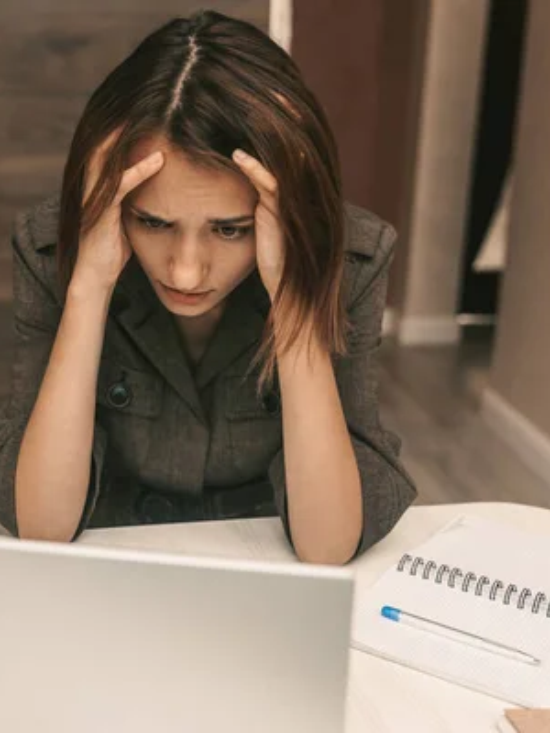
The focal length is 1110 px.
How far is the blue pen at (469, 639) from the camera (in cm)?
105.2
